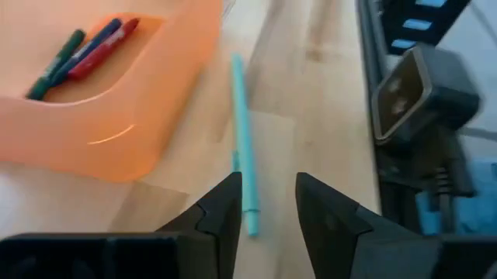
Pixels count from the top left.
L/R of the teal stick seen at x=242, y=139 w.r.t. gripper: Left
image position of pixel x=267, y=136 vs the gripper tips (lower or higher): Higher
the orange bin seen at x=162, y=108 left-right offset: Left 60 mm
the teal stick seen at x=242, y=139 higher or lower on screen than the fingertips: Higher
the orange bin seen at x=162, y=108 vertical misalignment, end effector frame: Up 24 mm
